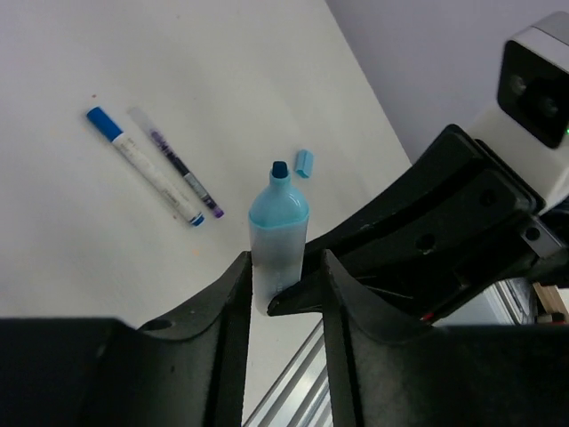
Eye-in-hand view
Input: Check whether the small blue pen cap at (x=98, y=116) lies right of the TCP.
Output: No
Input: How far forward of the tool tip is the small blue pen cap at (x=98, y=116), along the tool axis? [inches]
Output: 7.6 inches
